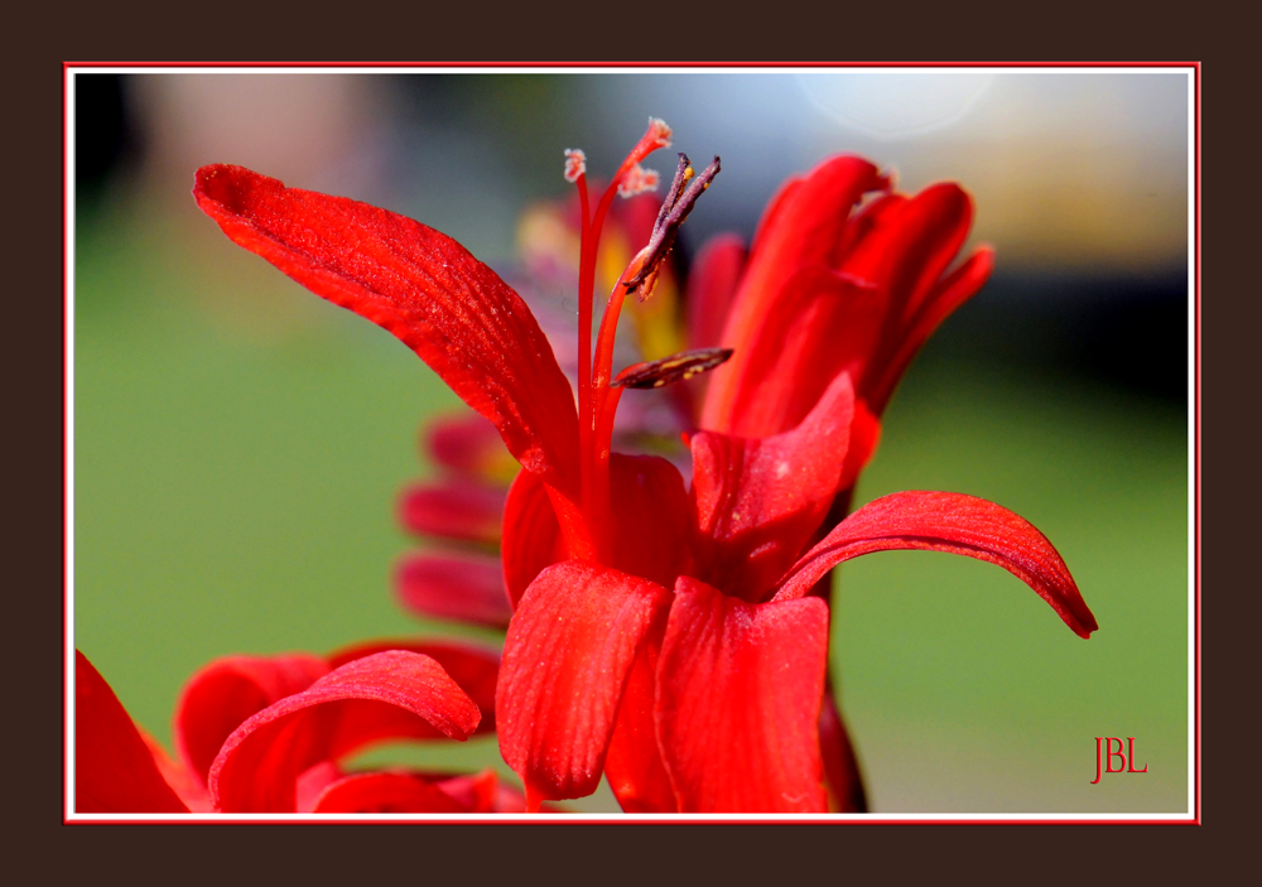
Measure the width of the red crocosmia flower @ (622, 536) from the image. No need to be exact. A grasp on the red crocosmia flower @ (622, 536) requires a jaw opening of about 0.04 m.
